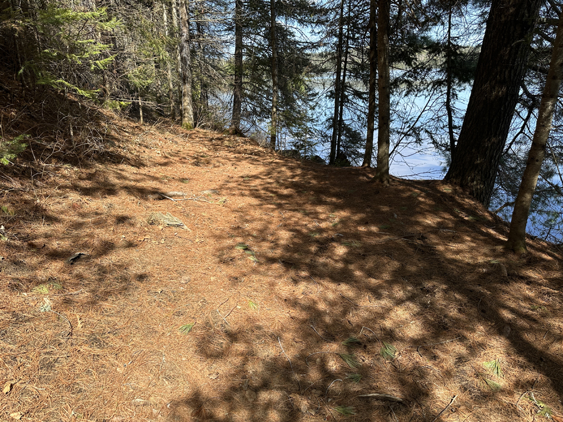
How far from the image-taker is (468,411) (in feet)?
6.85

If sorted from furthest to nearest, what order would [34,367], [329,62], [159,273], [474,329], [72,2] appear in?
[329,62] → [72,2] → [159,273] → [474,329] → [34,367]

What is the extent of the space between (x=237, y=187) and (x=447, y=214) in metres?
4.02

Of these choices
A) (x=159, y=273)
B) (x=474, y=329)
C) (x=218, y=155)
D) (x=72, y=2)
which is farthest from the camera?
(x=218, y=155)

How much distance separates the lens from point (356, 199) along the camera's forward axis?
5.44 metres

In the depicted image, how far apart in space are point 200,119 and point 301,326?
11.4m

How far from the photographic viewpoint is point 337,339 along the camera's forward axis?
2.68m

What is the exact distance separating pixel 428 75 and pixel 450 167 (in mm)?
4589

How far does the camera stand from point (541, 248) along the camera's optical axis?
3.97m

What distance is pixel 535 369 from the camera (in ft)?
7.66

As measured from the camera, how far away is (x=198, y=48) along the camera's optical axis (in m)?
13.2

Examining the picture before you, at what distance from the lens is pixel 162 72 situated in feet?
34.1

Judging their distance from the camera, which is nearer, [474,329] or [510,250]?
[474,329]

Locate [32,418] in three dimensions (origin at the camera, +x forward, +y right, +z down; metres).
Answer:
(1.78, -1.58, 1.31)

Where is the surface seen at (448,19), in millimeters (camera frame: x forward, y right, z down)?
(7922, 4706, -5401)

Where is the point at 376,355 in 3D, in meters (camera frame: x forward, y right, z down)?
(2.53, 0.85, 1.30)

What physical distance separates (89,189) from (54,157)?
31.7 inches

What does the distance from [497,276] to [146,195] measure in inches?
201

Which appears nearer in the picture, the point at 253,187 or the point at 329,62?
the point at 253,187

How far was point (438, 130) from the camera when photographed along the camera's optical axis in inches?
368

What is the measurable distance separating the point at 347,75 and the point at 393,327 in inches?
497

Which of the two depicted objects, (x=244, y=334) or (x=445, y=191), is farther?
(x=445, y=191)

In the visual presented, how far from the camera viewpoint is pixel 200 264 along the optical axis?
346 cm
